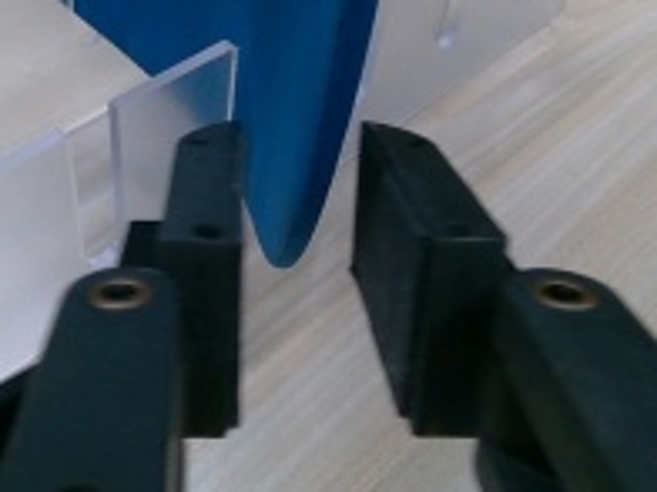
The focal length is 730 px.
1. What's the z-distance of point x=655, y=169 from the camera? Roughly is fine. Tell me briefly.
About 23 centimeters from the camera.
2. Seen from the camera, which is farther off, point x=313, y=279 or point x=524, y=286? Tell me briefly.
Point x=313, y=279, I'd say.
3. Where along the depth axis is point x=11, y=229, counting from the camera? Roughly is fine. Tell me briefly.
Close to 13 centimeters.
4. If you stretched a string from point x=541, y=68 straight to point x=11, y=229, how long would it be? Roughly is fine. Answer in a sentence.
They're about 19 centimeters apart.
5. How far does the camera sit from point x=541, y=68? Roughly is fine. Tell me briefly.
25 centimeters.
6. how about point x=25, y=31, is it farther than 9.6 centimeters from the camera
yes
